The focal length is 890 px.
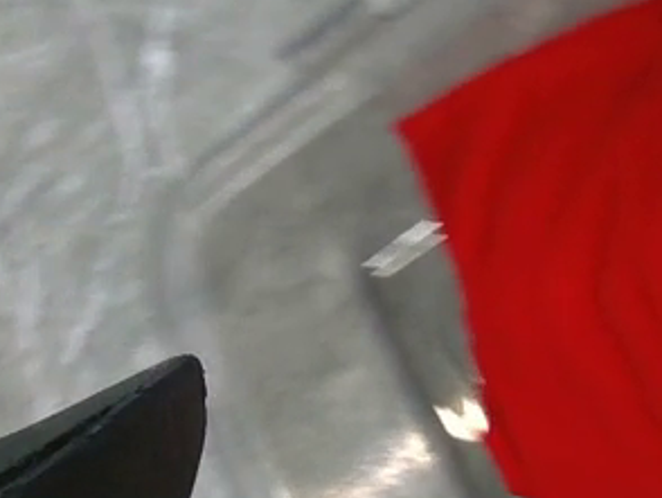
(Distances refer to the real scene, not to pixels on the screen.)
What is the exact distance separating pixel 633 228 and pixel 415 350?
11.0 centimetres

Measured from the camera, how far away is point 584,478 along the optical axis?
0.31m

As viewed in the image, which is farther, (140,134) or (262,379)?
(140,134)

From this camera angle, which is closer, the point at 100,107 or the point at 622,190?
the point at 622,190

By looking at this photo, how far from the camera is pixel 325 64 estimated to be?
40.4 cm

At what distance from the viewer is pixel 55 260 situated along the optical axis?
1.532 ft

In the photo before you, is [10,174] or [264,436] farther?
[10,174]

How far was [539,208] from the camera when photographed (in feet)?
1.01

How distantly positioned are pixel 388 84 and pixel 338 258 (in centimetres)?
7.8

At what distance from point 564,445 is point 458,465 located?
57 millimetres

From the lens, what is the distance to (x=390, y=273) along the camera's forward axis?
0.38 meters

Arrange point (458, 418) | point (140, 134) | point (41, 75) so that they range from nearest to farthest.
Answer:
1. point (458, 418)
2. point (140, 134)
3. point (41, 75)

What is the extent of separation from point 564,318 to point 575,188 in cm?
4.7

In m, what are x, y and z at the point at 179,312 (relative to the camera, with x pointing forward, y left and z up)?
(0.429, 0.069, -0.030)

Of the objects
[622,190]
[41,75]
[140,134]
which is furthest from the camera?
[41,75]

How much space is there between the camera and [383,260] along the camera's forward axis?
0.38m

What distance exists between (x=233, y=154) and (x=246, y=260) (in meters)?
0.05

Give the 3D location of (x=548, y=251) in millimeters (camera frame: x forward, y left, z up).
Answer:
(310, -78, -1)

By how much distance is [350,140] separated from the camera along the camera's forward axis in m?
0.39

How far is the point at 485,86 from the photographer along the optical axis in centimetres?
30.1

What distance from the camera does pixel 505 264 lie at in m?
0.32

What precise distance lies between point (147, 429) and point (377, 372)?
25.0 centimetres

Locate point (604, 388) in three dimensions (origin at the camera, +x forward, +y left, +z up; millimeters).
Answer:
(304, -97, -50)
